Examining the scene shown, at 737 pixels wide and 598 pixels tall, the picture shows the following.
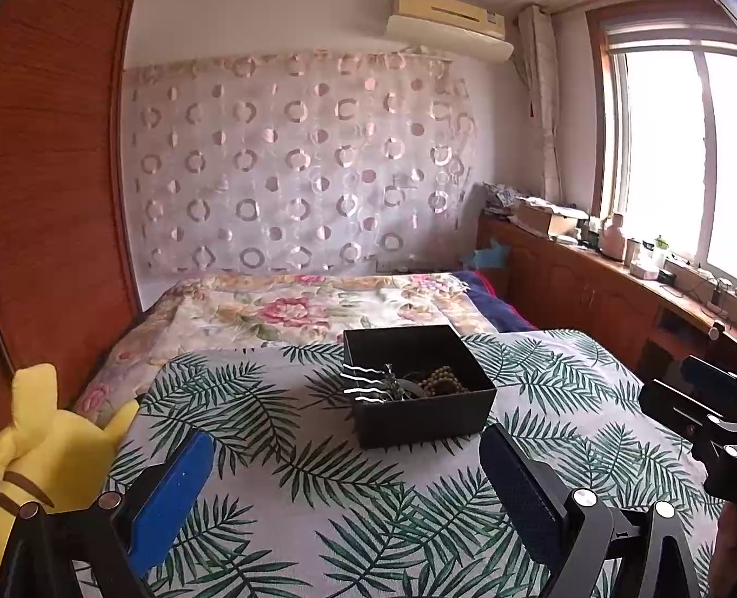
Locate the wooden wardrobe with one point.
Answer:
(40, 185)

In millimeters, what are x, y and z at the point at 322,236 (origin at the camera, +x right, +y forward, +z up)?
(-296, 2146, 411)

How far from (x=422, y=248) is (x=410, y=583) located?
222.2 cm

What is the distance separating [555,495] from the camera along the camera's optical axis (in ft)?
0.207

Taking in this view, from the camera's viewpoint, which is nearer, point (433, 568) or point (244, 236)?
point (433, 568)

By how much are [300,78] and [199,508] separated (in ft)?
7.209

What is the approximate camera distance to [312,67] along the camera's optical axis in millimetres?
1712

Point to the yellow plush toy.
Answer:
[40, 455]

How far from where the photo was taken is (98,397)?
584 millimetres

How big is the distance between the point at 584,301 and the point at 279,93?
2.064 m

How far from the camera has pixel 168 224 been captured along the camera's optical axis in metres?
1.865

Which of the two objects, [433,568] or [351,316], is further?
[351,316]

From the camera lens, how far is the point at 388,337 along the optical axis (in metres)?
0.379

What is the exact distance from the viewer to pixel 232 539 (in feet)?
0.598

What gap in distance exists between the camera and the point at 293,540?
191mm

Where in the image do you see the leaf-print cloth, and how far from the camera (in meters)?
(348,552), 0.185 meters

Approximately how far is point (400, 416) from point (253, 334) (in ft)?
2.761

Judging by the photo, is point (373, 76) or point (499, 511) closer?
point (499, 511)

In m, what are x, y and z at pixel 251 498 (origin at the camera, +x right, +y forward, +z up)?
(-0.094, 0.221, -0.160)

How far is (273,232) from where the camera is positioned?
6.766ft
